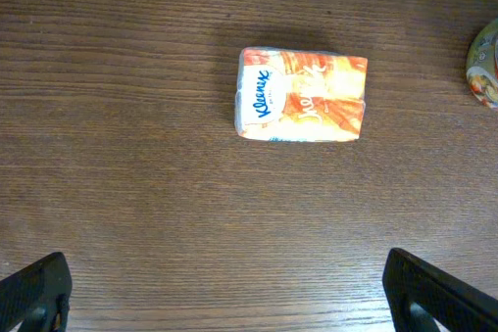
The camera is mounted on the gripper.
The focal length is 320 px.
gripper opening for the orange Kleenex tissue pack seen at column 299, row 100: 5.2 cm
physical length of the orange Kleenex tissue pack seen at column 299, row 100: 7.7 cm
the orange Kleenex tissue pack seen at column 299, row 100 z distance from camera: 18.8 cm
